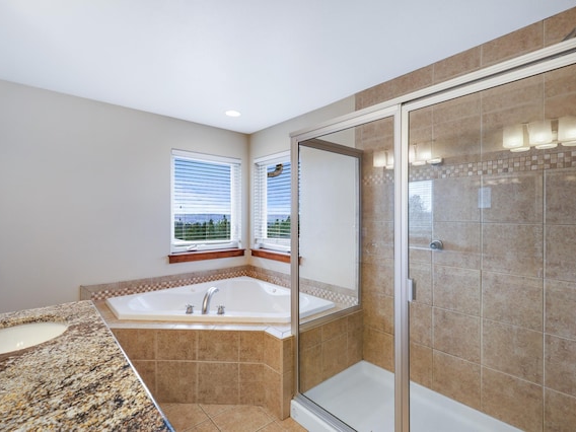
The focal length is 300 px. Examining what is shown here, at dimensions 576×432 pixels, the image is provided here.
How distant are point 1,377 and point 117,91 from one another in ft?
7.72

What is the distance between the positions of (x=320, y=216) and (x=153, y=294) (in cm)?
175

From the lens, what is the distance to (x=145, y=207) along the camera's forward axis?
2.97 meters

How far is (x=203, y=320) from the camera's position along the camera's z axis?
222 centimetres

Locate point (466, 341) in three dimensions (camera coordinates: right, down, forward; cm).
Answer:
(117, 82, 190)

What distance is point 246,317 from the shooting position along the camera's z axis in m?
2.22

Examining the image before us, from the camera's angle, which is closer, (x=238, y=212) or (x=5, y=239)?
(x=5, y=239)

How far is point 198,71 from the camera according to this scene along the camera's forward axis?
2.15 m

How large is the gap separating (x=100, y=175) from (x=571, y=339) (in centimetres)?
351

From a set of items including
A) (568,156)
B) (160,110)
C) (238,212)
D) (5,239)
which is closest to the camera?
(568,156)

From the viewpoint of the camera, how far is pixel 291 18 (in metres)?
1.57

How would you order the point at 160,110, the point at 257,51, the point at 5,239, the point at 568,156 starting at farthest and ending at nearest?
the point at 160,110
the point at 5,239
the point at 257,51
the point at 568,156

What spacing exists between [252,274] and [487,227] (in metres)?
2.55

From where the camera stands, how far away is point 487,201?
5.91 feet

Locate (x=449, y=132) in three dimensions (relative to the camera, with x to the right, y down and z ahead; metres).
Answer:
(1.05, -0.54, 1.89)

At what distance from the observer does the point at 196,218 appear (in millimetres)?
3386

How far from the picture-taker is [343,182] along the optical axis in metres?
2.46

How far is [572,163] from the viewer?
1.40 m

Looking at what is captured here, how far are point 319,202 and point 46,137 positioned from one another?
2.29 metres

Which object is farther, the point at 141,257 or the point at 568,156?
the point at 141,257

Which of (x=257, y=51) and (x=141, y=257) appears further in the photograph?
(x=141, y=257)

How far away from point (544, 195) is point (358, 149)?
1.15 m

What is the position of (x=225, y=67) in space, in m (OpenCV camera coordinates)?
(-0.43, -1.03, 2.08)
